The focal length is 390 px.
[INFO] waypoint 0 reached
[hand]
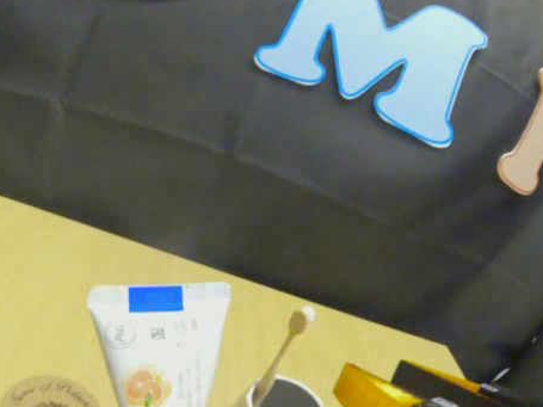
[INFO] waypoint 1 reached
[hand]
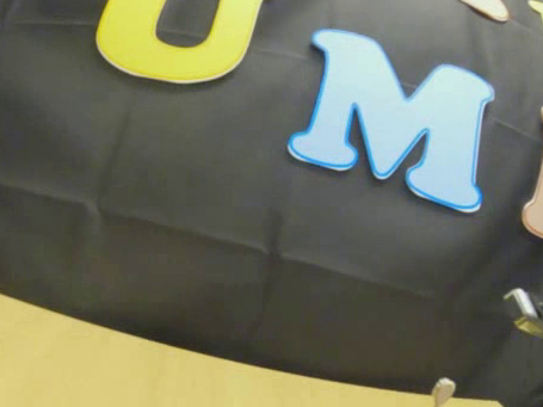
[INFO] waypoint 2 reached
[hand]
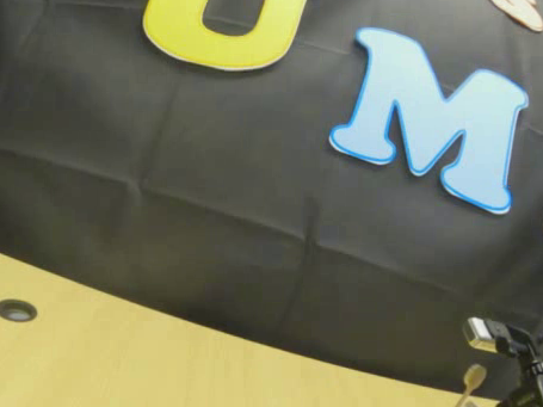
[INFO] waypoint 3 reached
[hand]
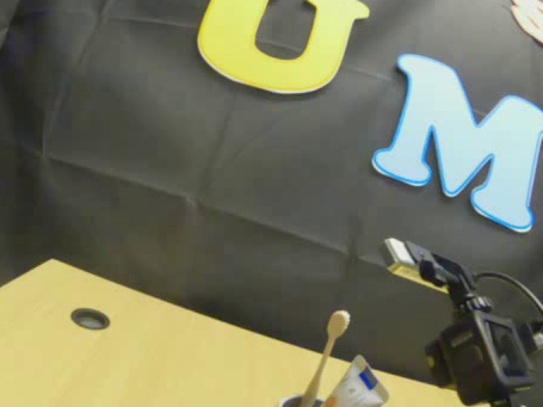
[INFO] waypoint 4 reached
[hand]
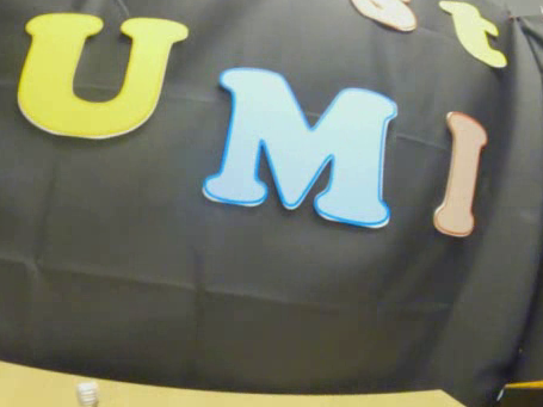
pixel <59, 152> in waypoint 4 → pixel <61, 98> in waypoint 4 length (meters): 0.148
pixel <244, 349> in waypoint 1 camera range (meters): 0.755
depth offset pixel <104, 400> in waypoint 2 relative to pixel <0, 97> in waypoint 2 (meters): -0.370
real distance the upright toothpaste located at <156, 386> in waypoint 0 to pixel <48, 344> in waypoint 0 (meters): 0.379
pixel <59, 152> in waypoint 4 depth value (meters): 0.734
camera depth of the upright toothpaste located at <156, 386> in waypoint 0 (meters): 0.084
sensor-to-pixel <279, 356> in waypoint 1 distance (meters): 0.765
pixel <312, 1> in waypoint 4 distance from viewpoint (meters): 0.897
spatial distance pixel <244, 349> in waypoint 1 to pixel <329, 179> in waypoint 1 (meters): 0.437
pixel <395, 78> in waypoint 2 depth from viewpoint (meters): 0.771
